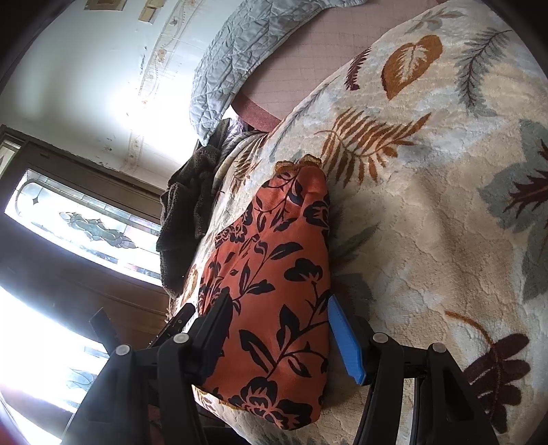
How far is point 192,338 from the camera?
3.08 inches

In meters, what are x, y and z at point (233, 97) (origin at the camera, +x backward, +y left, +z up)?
(-0.456, 0.119, 0.382)

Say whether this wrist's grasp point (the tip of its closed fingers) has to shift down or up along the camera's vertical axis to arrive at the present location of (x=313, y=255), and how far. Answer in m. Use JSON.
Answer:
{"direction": "up", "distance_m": 0.025}

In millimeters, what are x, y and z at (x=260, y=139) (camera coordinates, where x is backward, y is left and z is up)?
(-573, 51, 303)

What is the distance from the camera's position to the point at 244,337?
0.548 ft

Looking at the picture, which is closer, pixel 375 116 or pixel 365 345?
pixel 365 345

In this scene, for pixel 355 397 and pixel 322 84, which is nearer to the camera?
pixel 355 397

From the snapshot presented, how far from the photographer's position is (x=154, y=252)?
1.08 m

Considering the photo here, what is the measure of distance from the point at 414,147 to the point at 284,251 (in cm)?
16.0

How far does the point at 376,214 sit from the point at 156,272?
3.900 feet

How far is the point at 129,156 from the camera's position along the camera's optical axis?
3.333 ft

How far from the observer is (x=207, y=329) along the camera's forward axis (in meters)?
0.09

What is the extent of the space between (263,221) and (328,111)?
226 mm

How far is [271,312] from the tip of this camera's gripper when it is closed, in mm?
35

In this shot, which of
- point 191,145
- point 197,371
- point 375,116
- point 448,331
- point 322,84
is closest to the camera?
point 197,371

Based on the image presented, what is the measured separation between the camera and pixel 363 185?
0.20 meters

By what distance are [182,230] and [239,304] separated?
532 millimetres

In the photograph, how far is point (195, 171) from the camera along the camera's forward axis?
0.69 m

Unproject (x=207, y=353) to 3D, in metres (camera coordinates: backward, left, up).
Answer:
(-0.075, 0.029, -0.047)

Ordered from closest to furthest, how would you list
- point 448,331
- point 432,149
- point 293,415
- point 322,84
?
point 448,331
point 293,415
point 432,149
point 322,84

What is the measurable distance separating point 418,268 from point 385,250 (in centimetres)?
3.4

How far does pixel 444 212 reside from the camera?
0.385ft

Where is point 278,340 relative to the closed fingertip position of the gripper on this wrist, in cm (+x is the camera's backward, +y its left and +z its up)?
(-1.6, 0.1, -3.8)

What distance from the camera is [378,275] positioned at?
0.500 feet

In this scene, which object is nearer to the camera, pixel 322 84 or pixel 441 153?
pixel 441 153

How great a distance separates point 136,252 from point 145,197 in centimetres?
36.0

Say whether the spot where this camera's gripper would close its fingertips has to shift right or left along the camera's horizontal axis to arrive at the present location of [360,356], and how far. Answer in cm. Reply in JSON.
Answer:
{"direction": "right", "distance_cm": 3.1}
